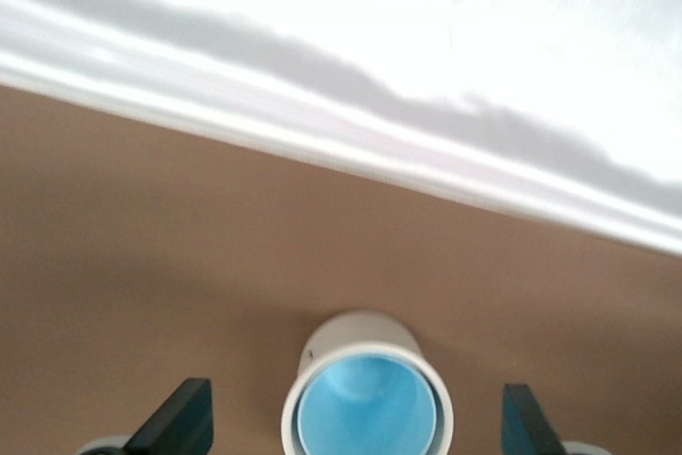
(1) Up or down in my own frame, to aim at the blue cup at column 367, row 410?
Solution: down
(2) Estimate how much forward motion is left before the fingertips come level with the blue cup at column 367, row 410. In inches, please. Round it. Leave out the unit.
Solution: 6
